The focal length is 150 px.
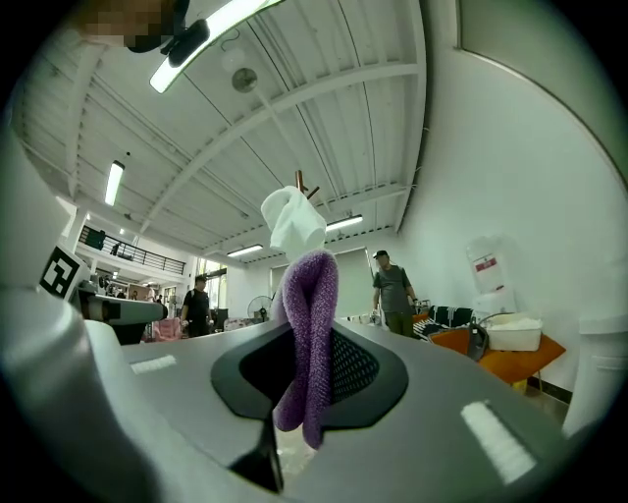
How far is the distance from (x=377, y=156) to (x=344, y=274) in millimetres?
3230

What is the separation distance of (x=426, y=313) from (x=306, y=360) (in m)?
3.581

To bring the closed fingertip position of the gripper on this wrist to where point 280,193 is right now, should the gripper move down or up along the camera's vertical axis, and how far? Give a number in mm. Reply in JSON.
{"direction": "up", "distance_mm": 234}

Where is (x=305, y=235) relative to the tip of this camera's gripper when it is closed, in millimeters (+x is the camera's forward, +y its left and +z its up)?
(285, 18, 82)

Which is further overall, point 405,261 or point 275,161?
point 405,261

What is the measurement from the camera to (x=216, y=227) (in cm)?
302.4

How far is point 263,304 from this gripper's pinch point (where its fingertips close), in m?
4.011

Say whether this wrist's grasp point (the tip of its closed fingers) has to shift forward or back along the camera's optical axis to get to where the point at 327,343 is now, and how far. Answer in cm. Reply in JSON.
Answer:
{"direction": "back", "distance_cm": 3.0}

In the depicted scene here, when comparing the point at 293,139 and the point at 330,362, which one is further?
the point at 293,139

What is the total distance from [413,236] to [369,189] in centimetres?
153.7

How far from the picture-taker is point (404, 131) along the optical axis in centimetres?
148.0

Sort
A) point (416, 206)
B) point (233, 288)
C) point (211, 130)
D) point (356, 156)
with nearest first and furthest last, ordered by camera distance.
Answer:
1. point (211, 130)
2. point (356, 156)
3. point (416, 206)
4. point (233, 288)

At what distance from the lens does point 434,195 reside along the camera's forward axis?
5.769 feet

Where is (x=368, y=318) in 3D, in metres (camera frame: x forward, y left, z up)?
(3.540, -1.407, -1.913)

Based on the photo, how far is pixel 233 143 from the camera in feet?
4.768

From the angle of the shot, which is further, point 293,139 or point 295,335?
point 293,139

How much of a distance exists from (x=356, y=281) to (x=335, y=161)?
324.5cm

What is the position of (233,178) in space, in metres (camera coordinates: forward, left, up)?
(1.935, 1.219, 1.008)

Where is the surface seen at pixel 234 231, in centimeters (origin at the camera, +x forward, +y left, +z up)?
(329.5, 194.1, 35.1)

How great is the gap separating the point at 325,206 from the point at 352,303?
2.792 m

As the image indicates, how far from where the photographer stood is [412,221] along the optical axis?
112.20 inches

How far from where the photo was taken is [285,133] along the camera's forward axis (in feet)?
4.386

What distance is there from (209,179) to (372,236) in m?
4.135

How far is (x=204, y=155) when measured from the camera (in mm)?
1316

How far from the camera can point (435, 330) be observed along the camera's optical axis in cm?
166.2

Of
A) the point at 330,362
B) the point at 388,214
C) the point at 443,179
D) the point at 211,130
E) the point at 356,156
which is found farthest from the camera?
the point at 388,214

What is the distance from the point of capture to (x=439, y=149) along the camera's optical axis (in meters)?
1.274
